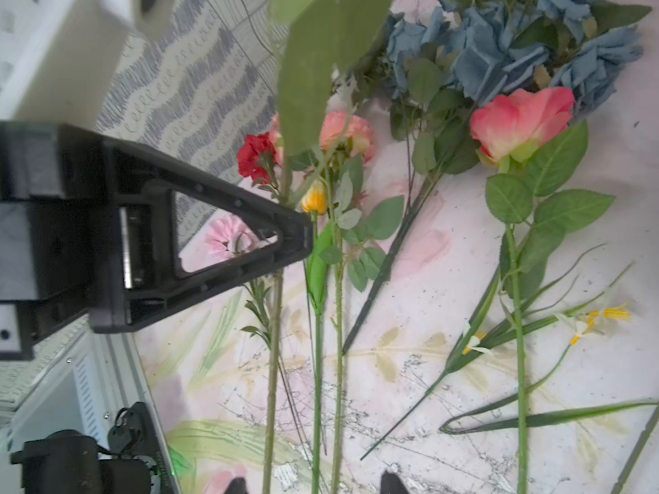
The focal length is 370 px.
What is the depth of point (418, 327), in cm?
35.3
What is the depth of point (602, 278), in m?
0.293
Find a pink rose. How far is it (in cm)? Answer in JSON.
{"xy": [521, 120], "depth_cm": 30.7}
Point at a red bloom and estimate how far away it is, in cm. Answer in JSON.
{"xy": [257, 146], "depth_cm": 48.0}
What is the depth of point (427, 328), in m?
0.349
